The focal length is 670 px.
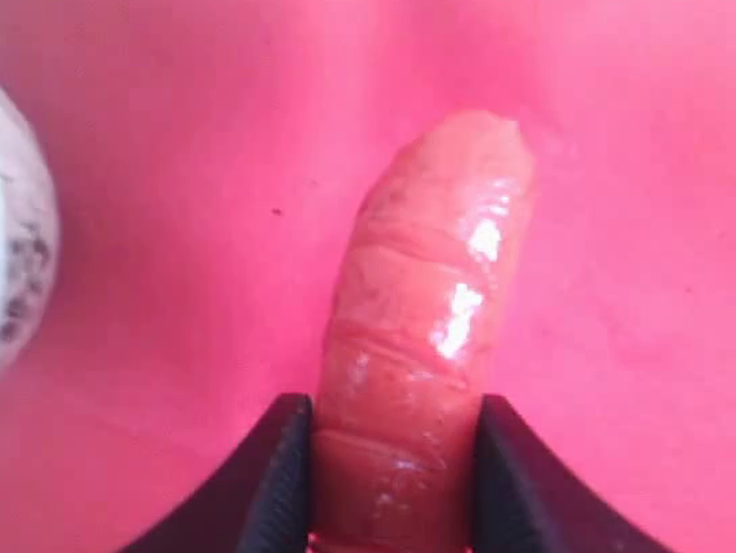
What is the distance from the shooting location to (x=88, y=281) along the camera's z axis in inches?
7.40

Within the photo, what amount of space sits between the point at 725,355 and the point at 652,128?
56 mm

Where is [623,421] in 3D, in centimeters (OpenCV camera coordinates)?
(6.2, 3.5, 16.3)

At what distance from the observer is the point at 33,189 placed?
0.493 ft

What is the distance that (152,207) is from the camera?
0.182m

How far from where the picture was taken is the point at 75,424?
0.194 m

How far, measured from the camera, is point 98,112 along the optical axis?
0.589 ft

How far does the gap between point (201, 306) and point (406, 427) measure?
3.75 inches

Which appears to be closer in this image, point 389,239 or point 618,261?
point 389,239

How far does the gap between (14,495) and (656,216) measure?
0.192 m

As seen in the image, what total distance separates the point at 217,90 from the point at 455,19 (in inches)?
2.46

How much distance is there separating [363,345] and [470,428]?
0.87 inches

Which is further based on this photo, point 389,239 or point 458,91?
point 458,91

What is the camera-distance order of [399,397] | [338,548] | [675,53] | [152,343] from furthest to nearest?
[152,343], [675,53], [399,397], [338,548]

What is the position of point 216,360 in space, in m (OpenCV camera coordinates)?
(-0.041, 0.023, 0.183)

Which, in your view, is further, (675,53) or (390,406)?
(675,53)

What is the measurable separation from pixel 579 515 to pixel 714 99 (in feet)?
0.356

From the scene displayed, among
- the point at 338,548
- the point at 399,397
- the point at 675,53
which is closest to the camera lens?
the point at 338,548

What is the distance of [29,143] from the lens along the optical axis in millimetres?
158

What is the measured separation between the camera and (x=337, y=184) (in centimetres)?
17.0

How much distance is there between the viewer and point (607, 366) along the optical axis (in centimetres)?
16.2

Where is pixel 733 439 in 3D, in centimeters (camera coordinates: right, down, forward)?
(8.6, 3.8, 15.8)

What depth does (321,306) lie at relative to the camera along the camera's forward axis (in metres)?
0.175
